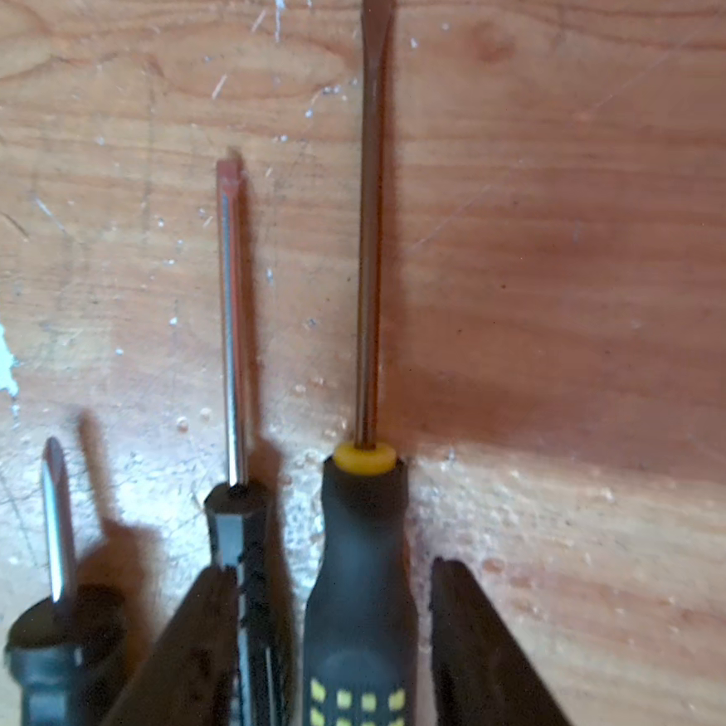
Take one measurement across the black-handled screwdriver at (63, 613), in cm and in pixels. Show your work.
True size: about 2.2 cm
Endpoints: (24, 612), (124, 615)
Size in the image = sqrt((124 - 24)^2 + (615 - 612)^2) = 100 px
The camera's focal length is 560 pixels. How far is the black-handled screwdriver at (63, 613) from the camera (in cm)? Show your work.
Distance = focal length * true size / size in the image = 560 * 2.2 / 100 = 12.3 cm
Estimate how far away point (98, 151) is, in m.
0.13
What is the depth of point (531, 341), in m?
0.12
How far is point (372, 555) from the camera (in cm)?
11.5
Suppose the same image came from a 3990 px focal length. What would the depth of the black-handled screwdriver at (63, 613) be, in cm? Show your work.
Distance = focal length * true size / size in the image = 3990 * 2.2 / 100 = 87.8 cm
